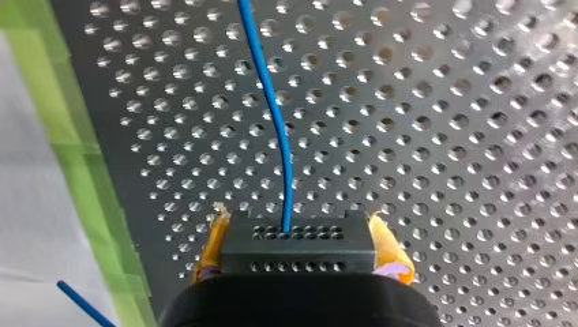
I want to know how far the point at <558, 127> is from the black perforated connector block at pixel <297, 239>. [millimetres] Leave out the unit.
194

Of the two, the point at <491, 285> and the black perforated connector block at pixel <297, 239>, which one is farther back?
point at <491, 285>

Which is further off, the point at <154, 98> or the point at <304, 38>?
point at <154, 98>

